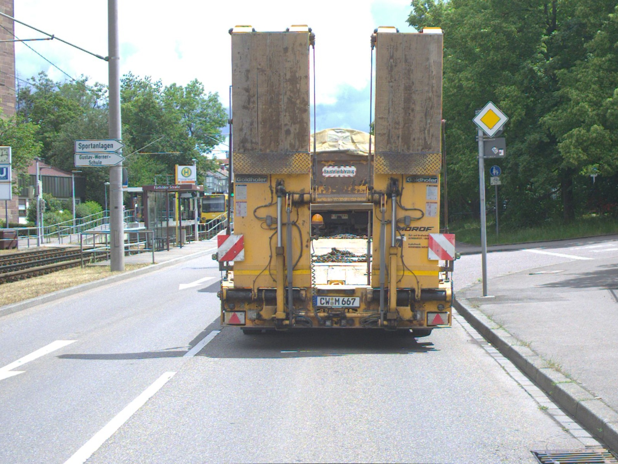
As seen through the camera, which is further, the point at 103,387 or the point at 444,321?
the point at 444,321

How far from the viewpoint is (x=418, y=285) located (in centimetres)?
1394

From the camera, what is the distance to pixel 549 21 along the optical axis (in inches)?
1939

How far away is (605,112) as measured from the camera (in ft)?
139

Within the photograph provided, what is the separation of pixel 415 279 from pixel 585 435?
5077mm

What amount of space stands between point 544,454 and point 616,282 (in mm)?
15189

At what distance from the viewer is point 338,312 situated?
13.9 metres

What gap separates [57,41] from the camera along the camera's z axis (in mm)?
33405

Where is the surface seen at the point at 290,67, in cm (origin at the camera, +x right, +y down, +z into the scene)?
(-19, -169, 1369)

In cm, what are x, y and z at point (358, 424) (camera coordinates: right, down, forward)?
(35, 137, 950)

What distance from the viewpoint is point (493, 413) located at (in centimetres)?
1011

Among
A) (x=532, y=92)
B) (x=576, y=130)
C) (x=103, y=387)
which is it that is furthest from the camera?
(x=532, y=92)

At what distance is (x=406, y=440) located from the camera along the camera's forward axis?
8901mm

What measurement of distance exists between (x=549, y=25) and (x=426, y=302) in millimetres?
36856

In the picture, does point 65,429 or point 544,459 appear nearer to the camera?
point 544,459

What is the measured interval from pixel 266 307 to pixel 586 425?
529 cm

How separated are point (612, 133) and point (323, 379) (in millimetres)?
31716

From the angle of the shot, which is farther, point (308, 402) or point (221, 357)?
point (221, 357)

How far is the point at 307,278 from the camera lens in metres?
14.0

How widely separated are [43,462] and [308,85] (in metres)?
6.50

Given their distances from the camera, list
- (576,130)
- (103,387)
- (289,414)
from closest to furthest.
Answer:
(289,414) → (103,387) → (576,130)

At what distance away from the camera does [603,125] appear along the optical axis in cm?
4255

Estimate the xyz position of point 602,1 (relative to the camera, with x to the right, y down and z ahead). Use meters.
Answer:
(9.79, -7.64, 44.00)
